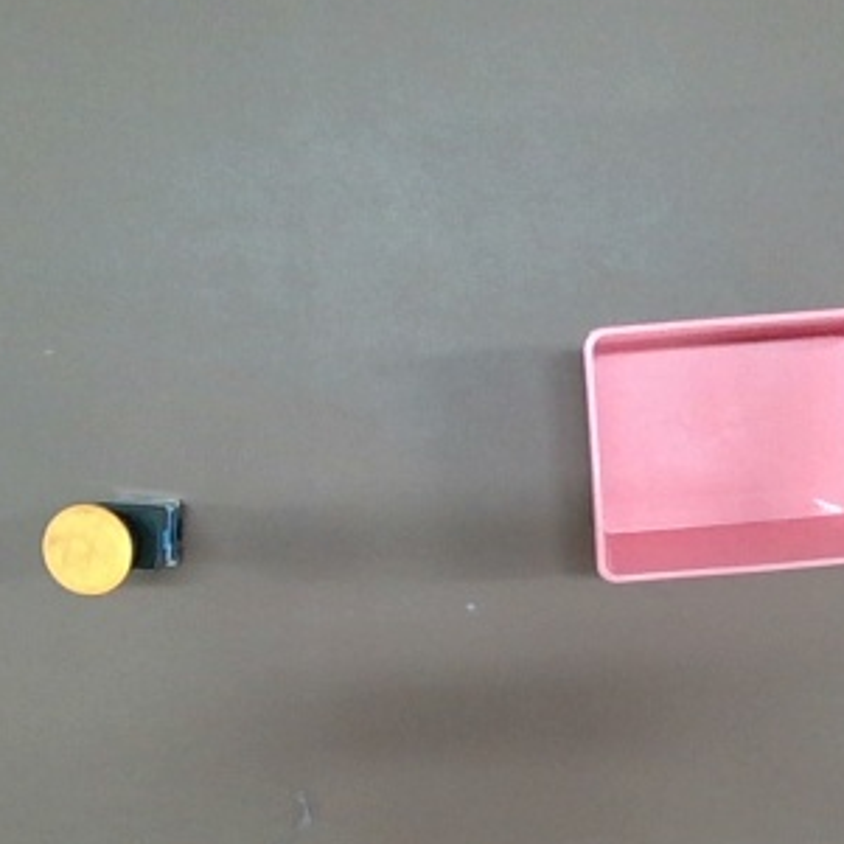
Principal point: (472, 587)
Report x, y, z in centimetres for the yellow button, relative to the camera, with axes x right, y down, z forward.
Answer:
(-16.3, -1.7, 45.9)
